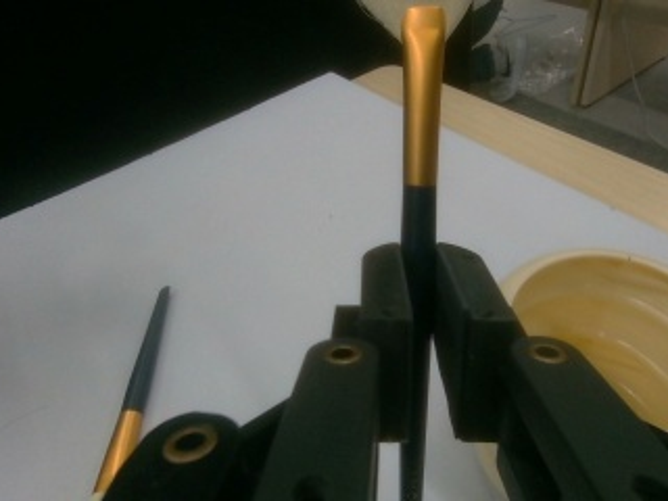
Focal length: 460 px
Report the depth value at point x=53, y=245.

I'd say 17.0 in.

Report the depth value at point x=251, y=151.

I'd say 19.2 in.

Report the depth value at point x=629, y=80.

I'd say 66.2 in.

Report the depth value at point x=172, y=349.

I'd say 12.8 in.

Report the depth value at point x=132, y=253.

I'd say 15.9 in.

